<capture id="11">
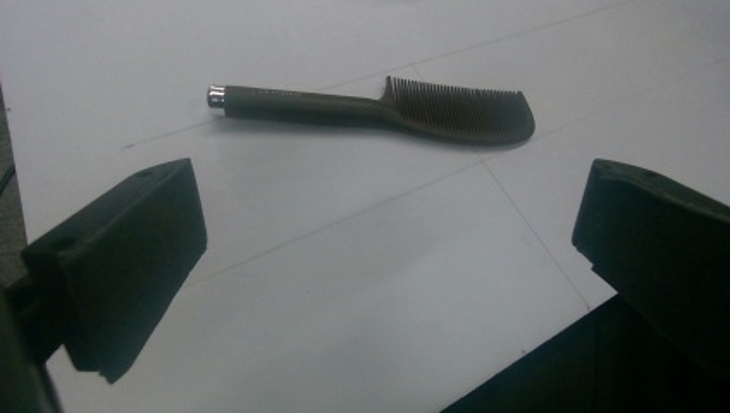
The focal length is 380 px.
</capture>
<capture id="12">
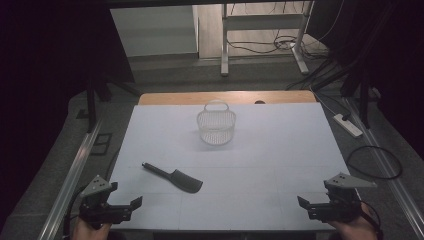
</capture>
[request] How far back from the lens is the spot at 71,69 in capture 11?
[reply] 23.2 cm
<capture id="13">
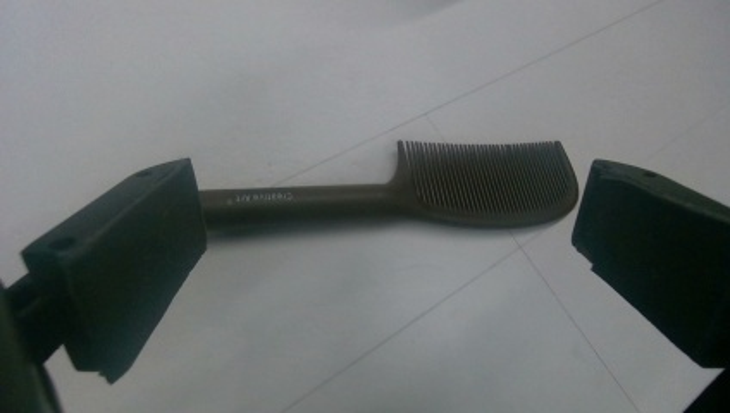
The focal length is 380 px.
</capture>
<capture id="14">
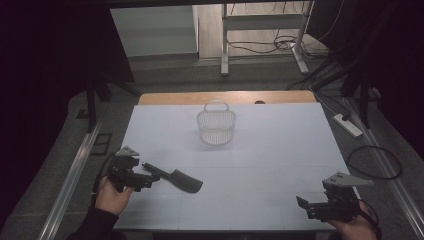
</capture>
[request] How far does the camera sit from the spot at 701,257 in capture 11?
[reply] 6.4 cm
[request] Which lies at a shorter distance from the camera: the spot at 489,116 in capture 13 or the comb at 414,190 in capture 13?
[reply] the comb at 414,190 in capture 13
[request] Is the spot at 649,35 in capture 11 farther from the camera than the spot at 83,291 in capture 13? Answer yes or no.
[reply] yes
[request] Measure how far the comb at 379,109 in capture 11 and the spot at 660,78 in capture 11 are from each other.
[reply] 25.5 cm
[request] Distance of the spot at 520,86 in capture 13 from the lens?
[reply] 23.9 cm
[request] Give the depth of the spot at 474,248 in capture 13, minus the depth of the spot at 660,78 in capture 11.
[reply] -11.4 cm
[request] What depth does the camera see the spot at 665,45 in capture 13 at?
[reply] 27.2 cm
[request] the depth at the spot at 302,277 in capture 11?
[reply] 19.5 cm
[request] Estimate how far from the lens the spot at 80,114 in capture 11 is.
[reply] 21.9 cm
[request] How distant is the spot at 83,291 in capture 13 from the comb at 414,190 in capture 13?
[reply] 15.4 cm
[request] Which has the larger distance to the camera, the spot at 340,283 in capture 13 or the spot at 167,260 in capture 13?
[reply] the spot at 340,283 in capture 13
